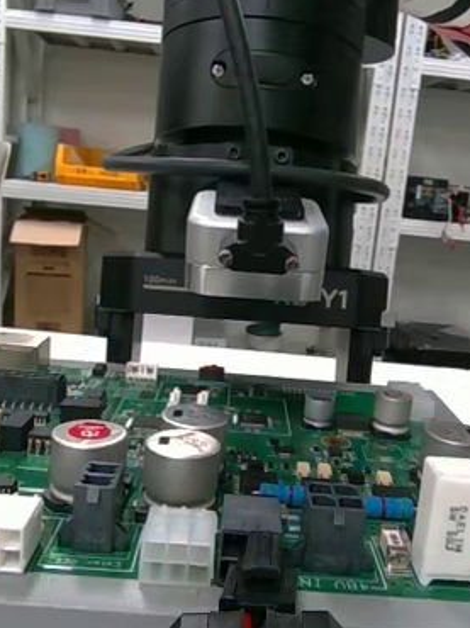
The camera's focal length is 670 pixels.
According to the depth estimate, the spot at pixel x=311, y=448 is 20.7cm from the camera.
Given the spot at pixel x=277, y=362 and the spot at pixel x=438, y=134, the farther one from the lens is the spot at pixel x=438, y=134.
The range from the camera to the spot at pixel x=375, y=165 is 253.5cm.
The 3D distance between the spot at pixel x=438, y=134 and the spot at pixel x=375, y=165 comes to 58.6cm.
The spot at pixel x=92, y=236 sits 281.0cm from the camera.
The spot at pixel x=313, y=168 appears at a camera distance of 23.2cm.
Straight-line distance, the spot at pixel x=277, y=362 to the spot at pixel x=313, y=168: 61.6cm.
